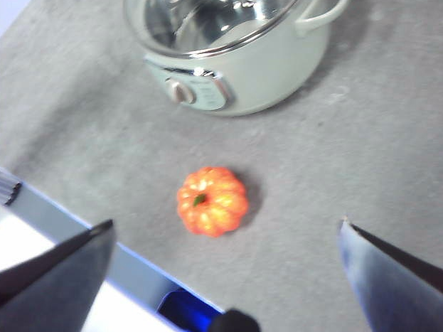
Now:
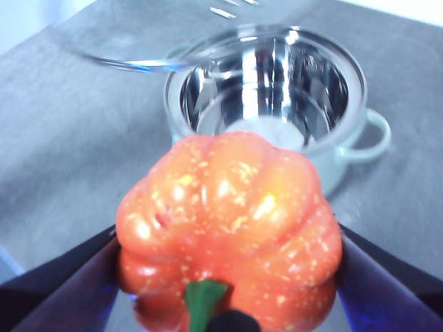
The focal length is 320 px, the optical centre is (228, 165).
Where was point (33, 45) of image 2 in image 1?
[26, 19]
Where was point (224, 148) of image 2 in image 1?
moved
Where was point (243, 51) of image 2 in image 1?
out of view
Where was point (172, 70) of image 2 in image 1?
out of view
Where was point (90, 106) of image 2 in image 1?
[85, 58]
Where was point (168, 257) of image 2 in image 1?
moved
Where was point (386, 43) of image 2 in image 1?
out of view
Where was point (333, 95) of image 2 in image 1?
out of view
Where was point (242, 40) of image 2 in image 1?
out of view
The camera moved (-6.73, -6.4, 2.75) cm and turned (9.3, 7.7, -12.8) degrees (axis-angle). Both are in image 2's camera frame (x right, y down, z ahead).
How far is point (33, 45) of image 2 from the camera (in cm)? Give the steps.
In image 1: (26, 19)
Lens distortion: small
With the camera's turn undone = (26, 19) rotated by (-9.3, -7.7, 12.8) degrees = (12, 22)
Disparity in y = 22 - 45 = -23 px
Pixels from centre = 22 - 165 = -143 px
Depth = (focal length × move down - pixels from centre × move ahead) / disparity = (320 × (-6.4) - (-143) × 2.75) / (-23) = (-2048 - (-393.25)) / (-23) = -1654.75 / (-23) = 71.9 cm
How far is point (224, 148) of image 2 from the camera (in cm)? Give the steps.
In image 1: it moved, so can't triangulate
Depth by eye ≈ 9.6 cm
